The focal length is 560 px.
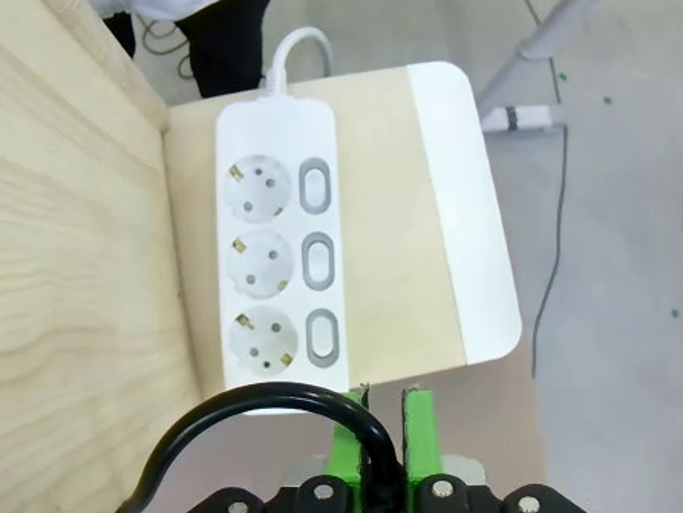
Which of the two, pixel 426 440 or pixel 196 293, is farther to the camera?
pixel 196 293

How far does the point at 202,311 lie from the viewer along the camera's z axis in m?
0.337

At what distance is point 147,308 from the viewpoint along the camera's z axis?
260mm

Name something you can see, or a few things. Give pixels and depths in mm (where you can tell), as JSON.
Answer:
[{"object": "cable", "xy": [265, 395]}, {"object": "power strip", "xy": [277, 265], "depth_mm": 301}]

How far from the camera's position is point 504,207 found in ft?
4.399

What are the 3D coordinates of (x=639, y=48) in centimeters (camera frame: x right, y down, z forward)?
(87.5, -63.2, 141.2)

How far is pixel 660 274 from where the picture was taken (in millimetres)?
1341

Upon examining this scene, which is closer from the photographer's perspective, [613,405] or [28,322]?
[28,322]

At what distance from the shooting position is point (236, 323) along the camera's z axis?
0.984 feet

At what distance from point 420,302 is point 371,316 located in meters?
0.032

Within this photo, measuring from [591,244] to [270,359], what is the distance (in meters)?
1.254

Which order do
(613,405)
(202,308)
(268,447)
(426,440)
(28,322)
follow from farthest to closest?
(613,405)
(268,447)
(202,308)
(28,322)
(426,440)

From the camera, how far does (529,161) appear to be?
1.356 m

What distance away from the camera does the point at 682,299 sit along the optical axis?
1.337 m

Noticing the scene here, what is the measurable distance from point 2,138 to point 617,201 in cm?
148.2

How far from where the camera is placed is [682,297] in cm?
133.8

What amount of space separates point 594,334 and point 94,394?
4.482ft

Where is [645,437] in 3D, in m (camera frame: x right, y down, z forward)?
(0.820, 0.488, 1.295)
